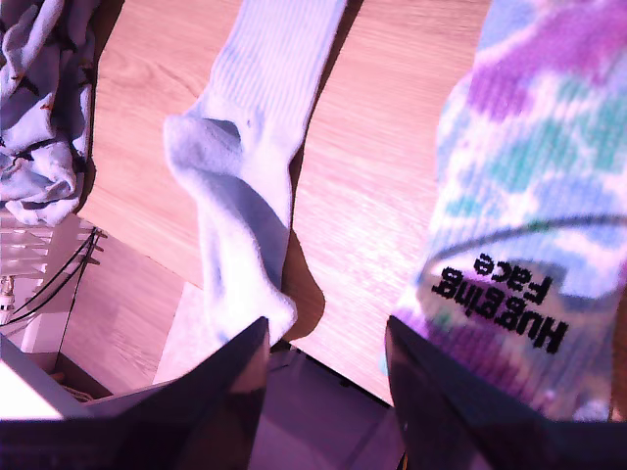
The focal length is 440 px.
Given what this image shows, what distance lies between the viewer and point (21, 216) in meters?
0.32

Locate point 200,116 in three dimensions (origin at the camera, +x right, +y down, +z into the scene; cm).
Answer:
(-7.1, -7.2, 26.3)

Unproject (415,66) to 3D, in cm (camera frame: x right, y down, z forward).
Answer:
(4.7, -8.4, 21.9)

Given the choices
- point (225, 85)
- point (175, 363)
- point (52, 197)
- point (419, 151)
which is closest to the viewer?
point (419, 151)

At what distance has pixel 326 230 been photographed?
0.786 ft

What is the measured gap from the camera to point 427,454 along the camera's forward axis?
0.316 ft

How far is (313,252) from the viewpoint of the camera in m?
0.24

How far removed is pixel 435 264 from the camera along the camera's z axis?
19.5 centimetres

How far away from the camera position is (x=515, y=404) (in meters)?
0.08

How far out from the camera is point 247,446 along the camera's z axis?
0.11 m

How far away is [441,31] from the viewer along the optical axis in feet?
0.70

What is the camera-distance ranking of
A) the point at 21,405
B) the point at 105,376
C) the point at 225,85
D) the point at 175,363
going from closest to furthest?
the point at 225,85 < the point at 21,405 < the point at 175,363 < the point at 105,376

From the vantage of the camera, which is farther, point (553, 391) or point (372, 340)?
point (372, 340)

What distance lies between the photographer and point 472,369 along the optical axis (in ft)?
0.60

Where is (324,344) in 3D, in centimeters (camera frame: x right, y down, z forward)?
(0.2, 5.8, 24.0)

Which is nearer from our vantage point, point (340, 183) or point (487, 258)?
point (487, 258)

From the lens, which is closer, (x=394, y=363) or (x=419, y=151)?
(x=394, y=363)

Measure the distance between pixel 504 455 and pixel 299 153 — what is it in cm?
20.2

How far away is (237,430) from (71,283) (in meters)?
1.57

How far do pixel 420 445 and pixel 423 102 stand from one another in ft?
0.54

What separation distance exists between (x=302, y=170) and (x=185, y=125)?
6.7cm

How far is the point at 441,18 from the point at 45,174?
0.888 ft

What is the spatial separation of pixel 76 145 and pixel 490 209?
10.95 inches
